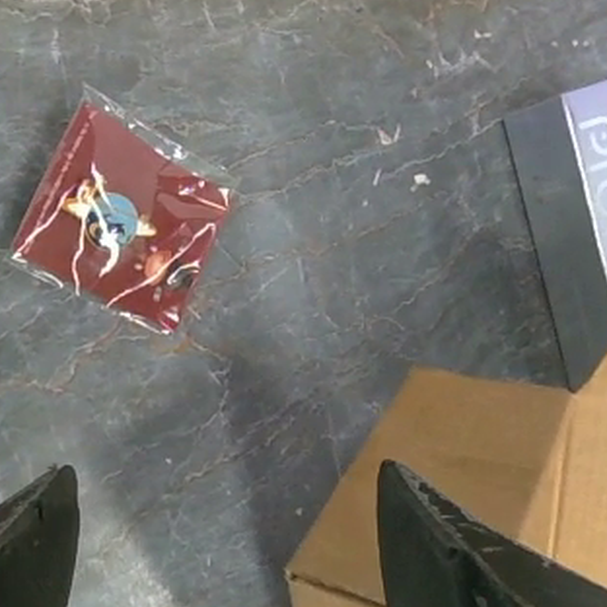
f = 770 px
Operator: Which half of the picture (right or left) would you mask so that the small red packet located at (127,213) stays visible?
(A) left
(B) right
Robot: B
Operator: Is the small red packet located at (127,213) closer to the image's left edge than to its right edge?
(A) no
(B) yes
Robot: B
